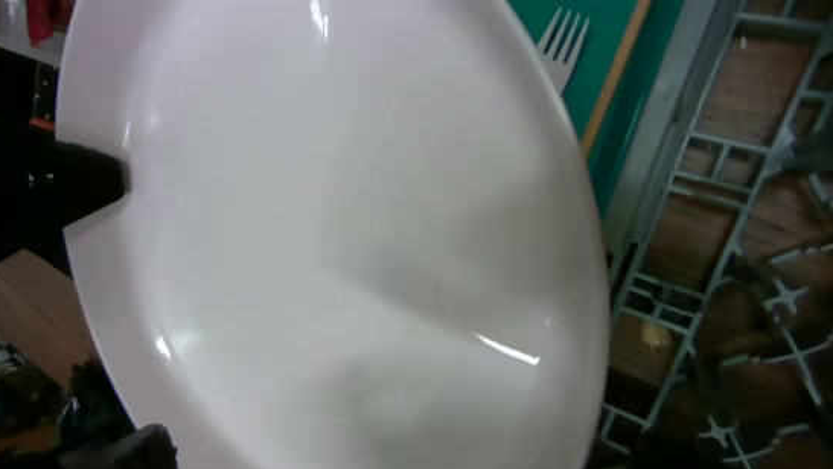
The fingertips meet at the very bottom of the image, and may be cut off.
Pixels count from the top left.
alignment move for the fork (centimetres)? A rough figure will do. Say it as you would aloud. Right by eight centimetres, up by seven centimetres
How far does the TCP still need to travel forward to reach the level of the fork (centimetres)? A rough figure will do. Say it as you would aloud. Twenty-one centimetres
